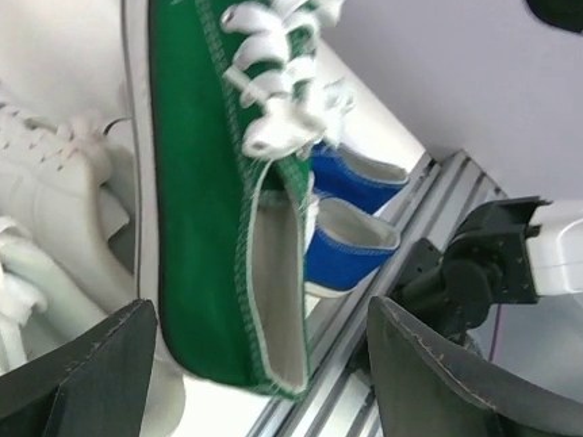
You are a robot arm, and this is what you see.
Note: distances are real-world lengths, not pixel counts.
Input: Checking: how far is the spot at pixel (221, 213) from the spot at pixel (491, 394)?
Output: around 0.140m
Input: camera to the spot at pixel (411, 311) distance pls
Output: around 0.477m
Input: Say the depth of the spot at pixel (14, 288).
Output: around 0.220m
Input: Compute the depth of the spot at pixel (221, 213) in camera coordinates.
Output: around 0.205m
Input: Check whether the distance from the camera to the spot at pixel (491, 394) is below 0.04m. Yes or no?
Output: no
